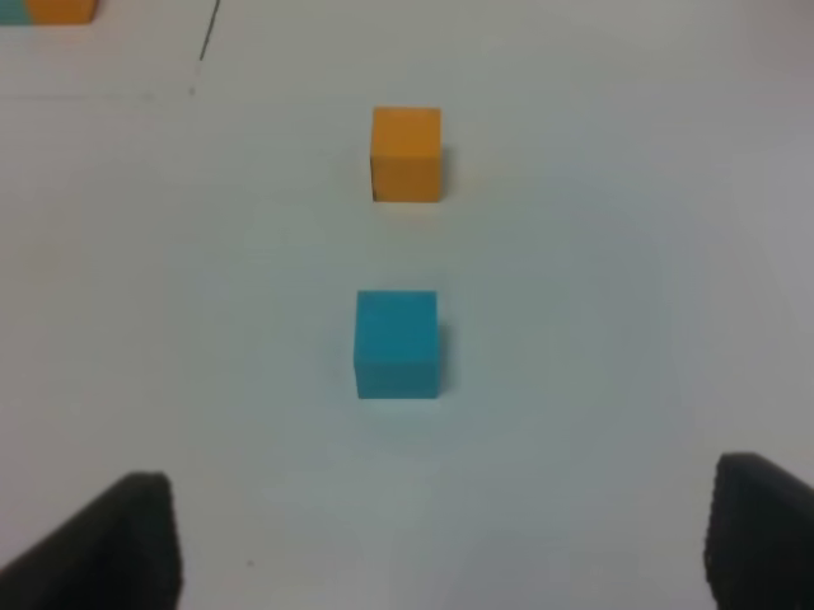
Measure the gap from the fingertips to the blue cube. I need it in cm. 25.5 centimeters
